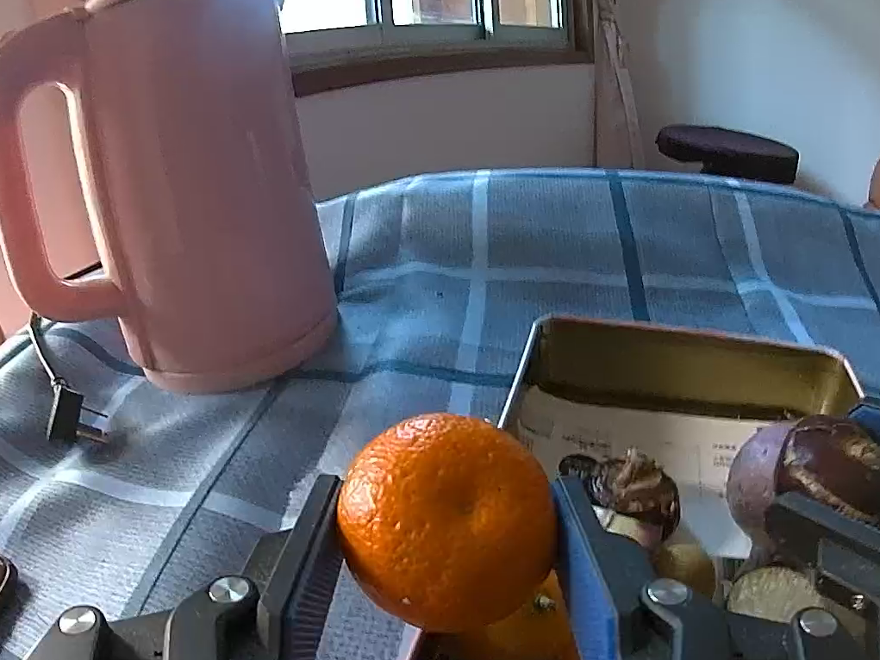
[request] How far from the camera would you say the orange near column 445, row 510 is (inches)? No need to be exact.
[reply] 4
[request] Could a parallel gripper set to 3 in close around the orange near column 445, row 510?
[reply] Yes.
